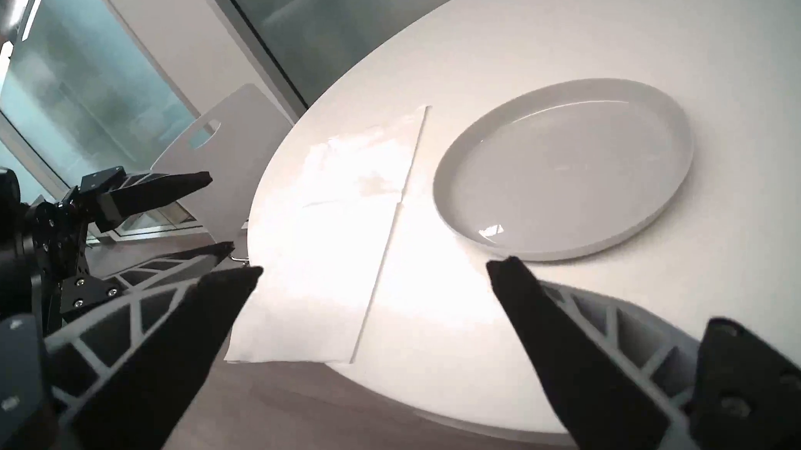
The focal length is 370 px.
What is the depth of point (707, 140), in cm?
21.5
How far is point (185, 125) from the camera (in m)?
1.902
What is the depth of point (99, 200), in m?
0.256
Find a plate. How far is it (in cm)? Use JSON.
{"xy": [566, 168], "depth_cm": 26.6}
